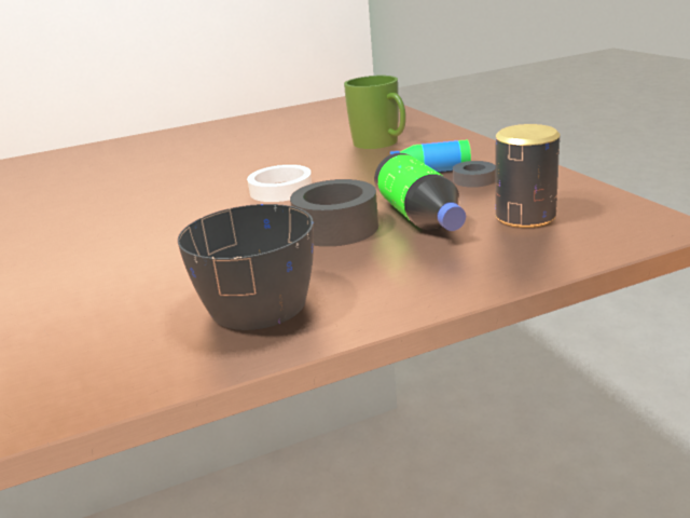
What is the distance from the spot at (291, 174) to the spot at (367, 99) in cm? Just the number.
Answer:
19.7
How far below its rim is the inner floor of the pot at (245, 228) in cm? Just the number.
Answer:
7.8
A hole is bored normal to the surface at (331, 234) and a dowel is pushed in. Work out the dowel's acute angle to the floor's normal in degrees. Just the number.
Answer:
90
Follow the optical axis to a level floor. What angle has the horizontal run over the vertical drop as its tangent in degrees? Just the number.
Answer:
64
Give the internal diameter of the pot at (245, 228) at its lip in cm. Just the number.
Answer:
13.1
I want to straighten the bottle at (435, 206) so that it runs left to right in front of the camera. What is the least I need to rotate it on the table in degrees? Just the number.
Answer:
72
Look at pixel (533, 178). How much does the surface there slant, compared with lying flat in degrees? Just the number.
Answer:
90
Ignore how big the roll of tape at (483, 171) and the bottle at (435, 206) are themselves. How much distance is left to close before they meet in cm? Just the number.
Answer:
6.3
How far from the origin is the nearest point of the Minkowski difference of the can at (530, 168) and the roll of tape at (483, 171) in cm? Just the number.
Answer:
8.9
